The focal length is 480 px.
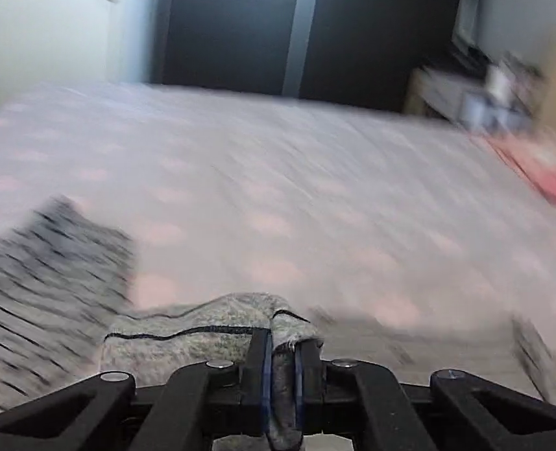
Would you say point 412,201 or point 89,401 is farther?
point 412,201

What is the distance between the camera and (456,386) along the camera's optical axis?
0.292ft

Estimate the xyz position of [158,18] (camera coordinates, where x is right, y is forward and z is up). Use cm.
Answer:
(-61.0, 226.6, 105.4)

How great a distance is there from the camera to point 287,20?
2.329 meters

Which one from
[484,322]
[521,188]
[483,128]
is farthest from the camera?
[483,128]

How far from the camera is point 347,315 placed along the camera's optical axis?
0.601 metres

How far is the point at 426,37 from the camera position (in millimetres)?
2401

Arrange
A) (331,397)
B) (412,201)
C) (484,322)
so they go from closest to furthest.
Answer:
(331,397)
(484,322)
(412,201)

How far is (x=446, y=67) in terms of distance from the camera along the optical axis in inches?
87.24

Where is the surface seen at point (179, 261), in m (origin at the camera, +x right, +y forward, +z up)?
(-0.135, 0.655, -0.049)

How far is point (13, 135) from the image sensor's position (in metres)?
1.007

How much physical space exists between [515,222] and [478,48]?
179.9 cm

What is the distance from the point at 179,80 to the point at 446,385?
2.523m

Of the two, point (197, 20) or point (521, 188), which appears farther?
point (197, 20)

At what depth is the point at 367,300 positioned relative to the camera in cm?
63.7

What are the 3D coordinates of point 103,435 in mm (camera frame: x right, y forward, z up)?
(-31, 75, -36)

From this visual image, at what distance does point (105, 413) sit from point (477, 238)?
89.9cm

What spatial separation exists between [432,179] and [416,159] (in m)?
0.146

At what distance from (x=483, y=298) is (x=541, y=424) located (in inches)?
26.56

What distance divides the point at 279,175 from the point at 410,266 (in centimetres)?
36.6

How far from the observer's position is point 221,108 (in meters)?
1.417

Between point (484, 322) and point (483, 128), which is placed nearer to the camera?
point (484, 322)

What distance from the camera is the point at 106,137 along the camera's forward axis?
3.478 ft
